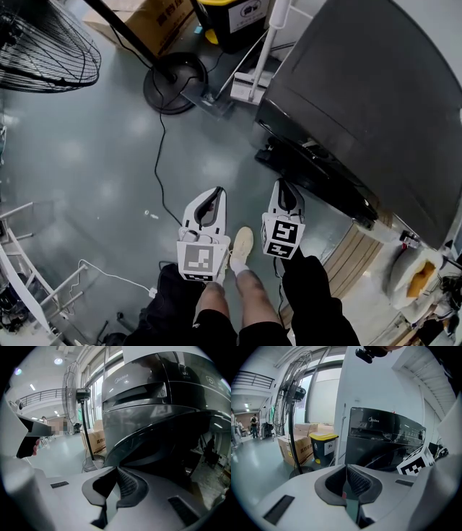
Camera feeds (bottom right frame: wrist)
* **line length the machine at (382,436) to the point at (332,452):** 92 cm.
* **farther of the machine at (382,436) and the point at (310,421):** The point at (310,421).
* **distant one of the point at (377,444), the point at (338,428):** The point at (338,428).
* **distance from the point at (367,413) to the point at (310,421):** 171 cm.
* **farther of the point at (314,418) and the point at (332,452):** The point at (314,418).
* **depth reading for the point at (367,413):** 22 cm.
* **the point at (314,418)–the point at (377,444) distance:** 166 cm.
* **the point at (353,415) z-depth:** 23 cm.
